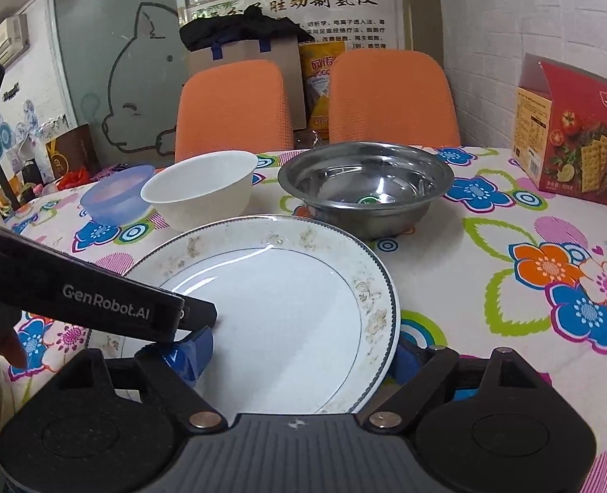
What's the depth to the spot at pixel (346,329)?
146mm
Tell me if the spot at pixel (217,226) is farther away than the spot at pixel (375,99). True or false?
False
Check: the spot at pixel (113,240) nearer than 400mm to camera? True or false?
True
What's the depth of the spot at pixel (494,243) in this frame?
216mm
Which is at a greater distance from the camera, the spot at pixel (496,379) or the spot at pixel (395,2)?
The spot at pixel (395,2)
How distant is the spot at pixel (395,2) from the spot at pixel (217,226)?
1262mm
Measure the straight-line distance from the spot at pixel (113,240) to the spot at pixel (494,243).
364mm
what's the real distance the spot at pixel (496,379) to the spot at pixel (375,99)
832mm
